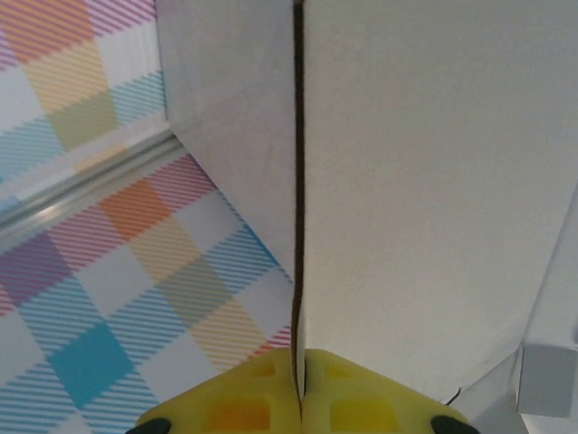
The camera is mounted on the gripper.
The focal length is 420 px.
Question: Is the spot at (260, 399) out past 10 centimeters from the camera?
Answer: no

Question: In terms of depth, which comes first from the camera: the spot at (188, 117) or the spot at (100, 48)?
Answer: the spot at (100, 48)

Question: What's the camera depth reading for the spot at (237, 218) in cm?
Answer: 73 centimeters

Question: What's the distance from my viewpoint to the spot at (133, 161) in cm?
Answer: 72 centimeters

